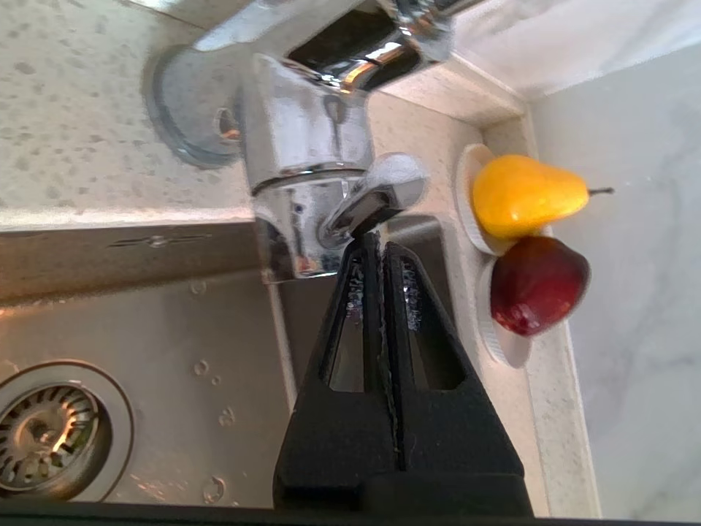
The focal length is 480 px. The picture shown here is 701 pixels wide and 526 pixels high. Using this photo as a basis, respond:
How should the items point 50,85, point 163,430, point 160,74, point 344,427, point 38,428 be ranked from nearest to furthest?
point 344,427, point 50,85, point 160,74, point 38,428, point 163,430

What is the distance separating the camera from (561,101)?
0.46 meters

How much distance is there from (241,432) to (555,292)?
0.990 ft

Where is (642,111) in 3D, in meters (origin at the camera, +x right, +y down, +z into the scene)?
(0.253, -0.131, 0.423)

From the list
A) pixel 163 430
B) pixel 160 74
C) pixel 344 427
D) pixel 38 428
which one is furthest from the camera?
pixel 163 430

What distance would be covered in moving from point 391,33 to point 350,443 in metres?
0.12

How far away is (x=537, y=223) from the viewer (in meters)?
0.40

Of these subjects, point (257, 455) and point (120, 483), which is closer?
point (120, 483)

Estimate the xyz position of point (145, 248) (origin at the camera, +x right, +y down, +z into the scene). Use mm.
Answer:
(-98, -7, 223)

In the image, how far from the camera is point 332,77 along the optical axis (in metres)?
0.15

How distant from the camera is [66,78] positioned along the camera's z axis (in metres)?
0.15

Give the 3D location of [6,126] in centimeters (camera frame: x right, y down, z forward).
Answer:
(-10.0, -4.0, 13.3)

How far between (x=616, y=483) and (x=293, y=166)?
1.559 feet

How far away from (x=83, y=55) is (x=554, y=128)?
1.386ft

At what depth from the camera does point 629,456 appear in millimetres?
448

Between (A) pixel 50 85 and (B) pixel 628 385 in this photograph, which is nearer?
(A) pixel 50 85

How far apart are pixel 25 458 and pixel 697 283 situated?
0.53 metres

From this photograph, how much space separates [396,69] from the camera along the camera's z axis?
15.0cm

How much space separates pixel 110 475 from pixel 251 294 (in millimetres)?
201

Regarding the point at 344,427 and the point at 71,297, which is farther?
the point at 71,297

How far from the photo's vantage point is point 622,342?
440 mm

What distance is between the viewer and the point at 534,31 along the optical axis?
314mm

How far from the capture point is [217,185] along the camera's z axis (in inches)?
7.69
